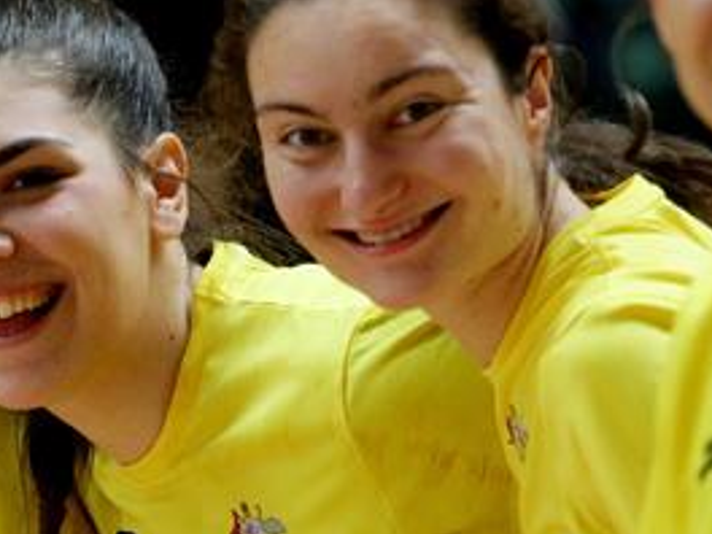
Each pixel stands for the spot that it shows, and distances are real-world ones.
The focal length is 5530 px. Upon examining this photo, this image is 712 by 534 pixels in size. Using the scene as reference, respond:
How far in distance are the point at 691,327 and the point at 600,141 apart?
1337 millimetres

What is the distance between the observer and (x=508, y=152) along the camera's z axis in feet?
16.5

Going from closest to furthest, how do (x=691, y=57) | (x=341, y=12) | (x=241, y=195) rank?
1. (x=691, y=57)
2. (x=341, y=12)
3. (x=241, y=195)

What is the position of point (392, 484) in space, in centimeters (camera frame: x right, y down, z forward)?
(4, 21, 536)

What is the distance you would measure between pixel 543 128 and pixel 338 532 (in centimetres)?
51

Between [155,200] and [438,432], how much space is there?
51 cm

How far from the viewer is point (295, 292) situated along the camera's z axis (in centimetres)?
576

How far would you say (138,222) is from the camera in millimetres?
5567

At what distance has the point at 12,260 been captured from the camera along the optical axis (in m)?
5.35

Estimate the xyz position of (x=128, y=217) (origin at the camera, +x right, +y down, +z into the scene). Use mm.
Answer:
(-228, -50, 5528)

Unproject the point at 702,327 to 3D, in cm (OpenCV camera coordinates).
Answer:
(26, 4, 408)

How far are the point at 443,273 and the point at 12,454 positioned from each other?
1127mm

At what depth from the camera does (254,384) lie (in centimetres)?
557

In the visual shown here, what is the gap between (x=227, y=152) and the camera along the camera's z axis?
5820 millimetres

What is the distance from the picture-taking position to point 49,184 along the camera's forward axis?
545 centimetres

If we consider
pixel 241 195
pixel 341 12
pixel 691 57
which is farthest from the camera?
pixel 241 195

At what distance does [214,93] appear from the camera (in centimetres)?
574

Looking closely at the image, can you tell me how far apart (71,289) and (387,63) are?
2.04ft

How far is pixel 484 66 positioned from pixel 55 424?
3.28ft

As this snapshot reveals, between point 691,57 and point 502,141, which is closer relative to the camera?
point 691,57

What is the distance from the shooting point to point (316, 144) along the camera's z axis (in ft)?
16.5

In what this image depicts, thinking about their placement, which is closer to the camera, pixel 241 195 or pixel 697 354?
pixel 697 354
